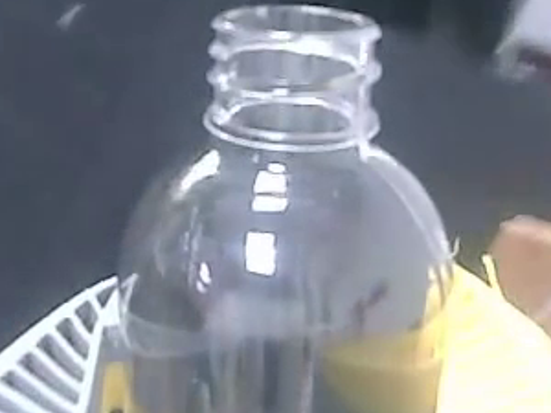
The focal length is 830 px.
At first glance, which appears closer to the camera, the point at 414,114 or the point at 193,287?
the point at 193,287

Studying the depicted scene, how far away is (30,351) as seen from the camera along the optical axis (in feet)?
0.34

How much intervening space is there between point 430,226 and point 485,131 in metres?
0.29

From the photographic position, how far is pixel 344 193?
0.323 ft

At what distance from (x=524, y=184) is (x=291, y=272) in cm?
28.9

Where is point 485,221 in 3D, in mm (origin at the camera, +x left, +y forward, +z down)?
(-85, 342, 6)

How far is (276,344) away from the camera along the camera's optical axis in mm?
97

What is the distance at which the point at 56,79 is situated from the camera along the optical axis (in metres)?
0.34

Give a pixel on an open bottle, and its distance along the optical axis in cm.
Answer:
(294, 171), 9.8 cm

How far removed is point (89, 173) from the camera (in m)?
0.31

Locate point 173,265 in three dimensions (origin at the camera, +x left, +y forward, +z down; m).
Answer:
(0.012, 0.101, 0.007)

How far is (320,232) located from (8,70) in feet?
0.90

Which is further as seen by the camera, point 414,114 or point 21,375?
point 414,114

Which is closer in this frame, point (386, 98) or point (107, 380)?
point (107, 380)

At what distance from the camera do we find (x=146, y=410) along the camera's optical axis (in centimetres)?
10.6

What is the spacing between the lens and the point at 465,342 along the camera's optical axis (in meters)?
0.11

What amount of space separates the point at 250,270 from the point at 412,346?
0.072 feet

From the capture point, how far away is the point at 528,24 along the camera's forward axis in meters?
1.80
